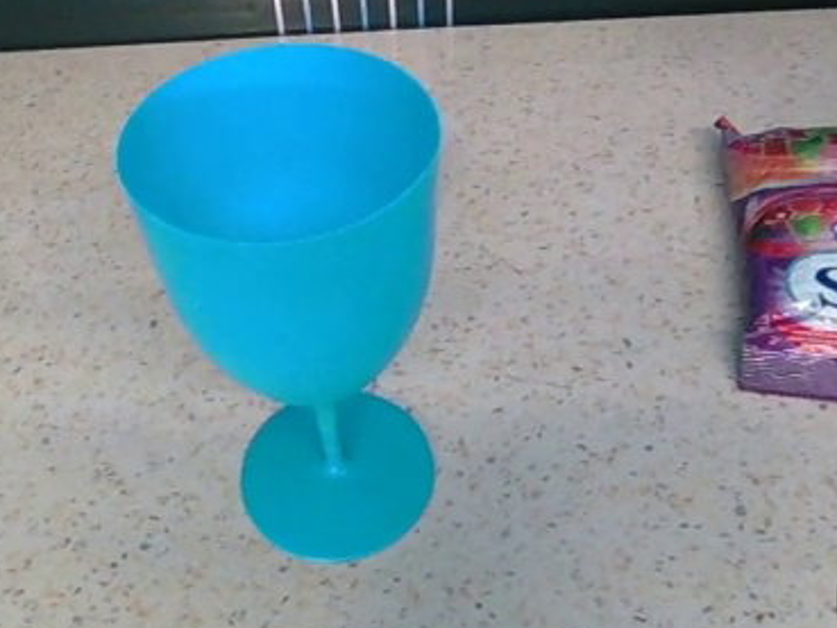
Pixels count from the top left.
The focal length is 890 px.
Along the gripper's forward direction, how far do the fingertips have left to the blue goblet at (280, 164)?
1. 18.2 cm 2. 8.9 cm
1. 18.2 cm
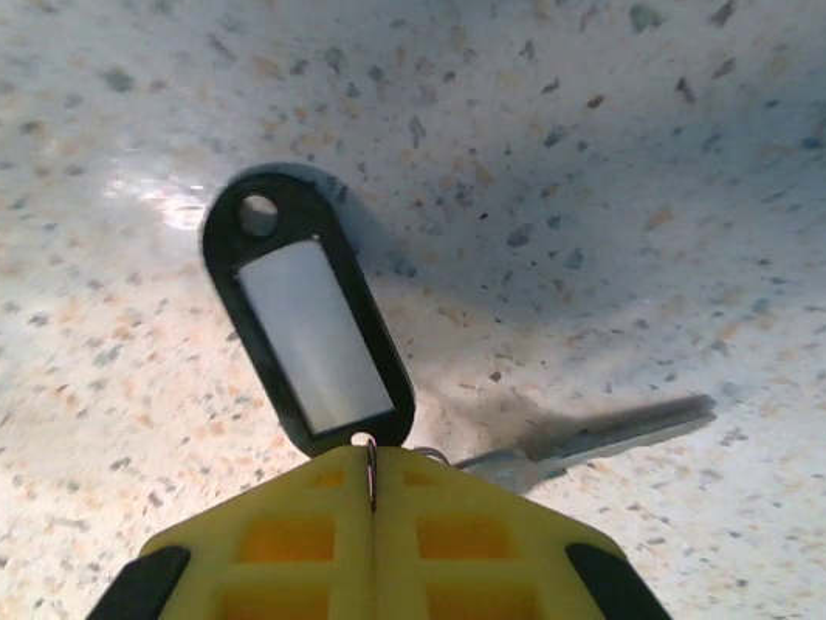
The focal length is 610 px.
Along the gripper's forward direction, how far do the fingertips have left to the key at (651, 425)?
1.8 cm
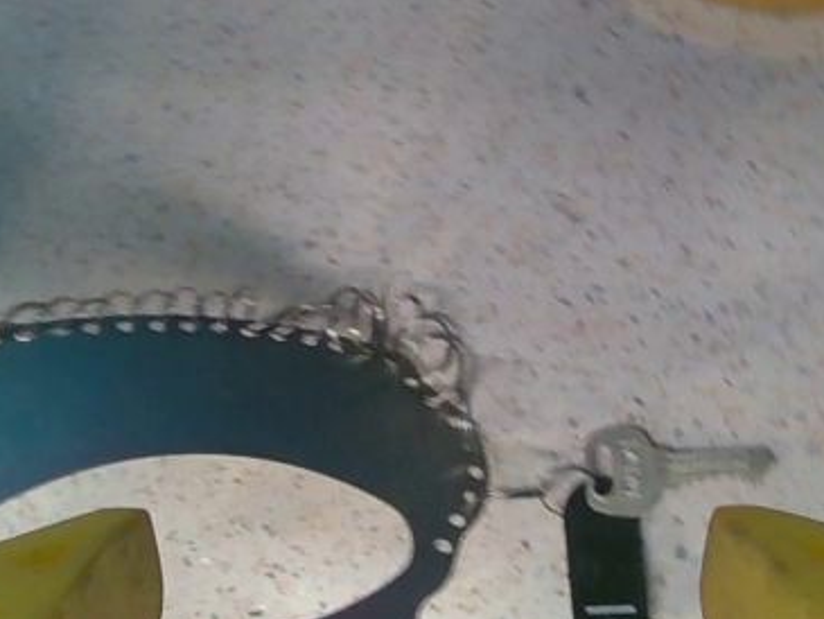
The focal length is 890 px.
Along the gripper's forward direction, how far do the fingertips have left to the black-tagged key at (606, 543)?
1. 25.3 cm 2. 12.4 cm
2. 12.4 cm
